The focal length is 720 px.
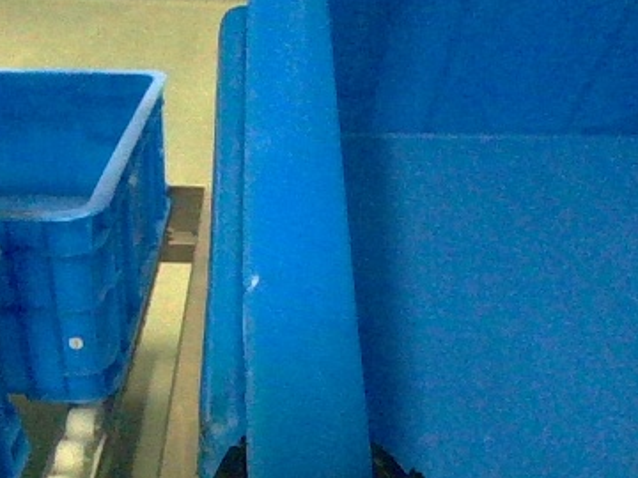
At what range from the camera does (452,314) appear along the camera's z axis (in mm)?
289

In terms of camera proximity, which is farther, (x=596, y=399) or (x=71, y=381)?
(x=71, y=381)

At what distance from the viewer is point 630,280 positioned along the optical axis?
0.308 metres

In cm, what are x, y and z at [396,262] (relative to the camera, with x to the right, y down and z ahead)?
(3.1, 1.0, 29.9)

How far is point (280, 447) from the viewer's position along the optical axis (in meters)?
0.082

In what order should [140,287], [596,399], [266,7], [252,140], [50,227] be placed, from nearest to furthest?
1. [252,140]
2. [266,7]
3. [596,399]
4. [50,227]
5. [140,287]

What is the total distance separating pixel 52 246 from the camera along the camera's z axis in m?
0.465

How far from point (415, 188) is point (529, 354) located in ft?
0.288

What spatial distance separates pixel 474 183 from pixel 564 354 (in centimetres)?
8.7

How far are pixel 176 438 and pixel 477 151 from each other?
0.353 metres

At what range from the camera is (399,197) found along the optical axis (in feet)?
1.051

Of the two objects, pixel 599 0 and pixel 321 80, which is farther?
pixel 599 0

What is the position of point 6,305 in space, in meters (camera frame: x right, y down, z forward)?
(-0.219, 0.046, 0.480)

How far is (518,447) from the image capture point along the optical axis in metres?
0.258

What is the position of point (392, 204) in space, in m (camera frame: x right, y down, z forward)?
(0.031, -0.014, 0.317)

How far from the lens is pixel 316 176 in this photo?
4.39 inches

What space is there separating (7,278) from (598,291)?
363 millimetres

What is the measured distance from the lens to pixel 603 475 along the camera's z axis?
256mm

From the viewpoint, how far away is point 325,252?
10.0 cm

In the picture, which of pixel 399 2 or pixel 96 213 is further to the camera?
pixel 96 213

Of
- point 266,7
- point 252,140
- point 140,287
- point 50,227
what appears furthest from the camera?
point 140,287

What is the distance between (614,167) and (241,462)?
30.6 centimetres

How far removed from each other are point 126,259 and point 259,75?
1.581ft
